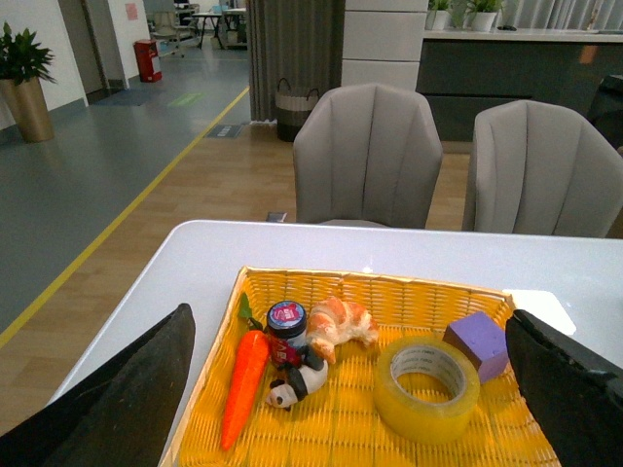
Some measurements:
Suppose the tape gets nudged to the right in the picture; would it end up more centred? no
Is a small rightward camera yaw a good way to centre the tape? yes
